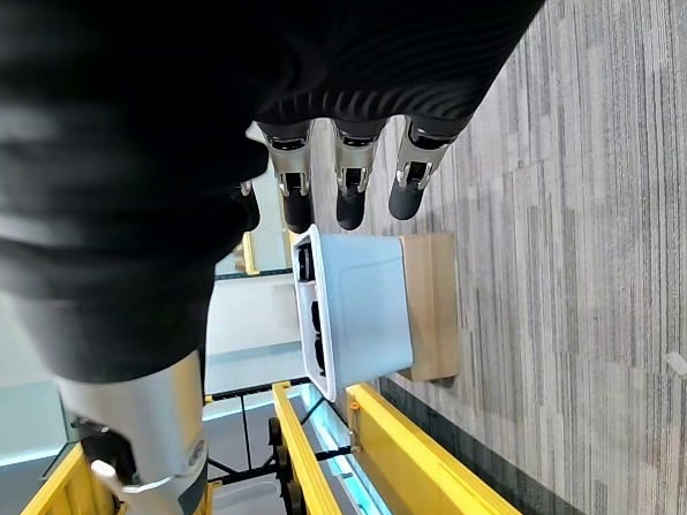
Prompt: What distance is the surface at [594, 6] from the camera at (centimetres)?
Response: 62.3 centimetres

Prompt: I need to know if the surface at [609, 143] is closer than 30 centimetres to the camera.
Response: no

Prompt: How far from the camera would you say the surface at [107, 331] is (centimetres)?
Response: 6.2 centimetres

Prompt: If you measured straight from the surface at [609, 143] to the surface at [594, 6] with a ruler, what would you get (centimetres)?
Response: 22.1 centimetres

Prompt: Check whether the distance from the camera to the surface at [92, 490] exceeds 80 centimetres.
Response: yes

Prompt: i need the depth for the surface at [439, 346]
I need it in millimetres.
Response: 1026 millimetres

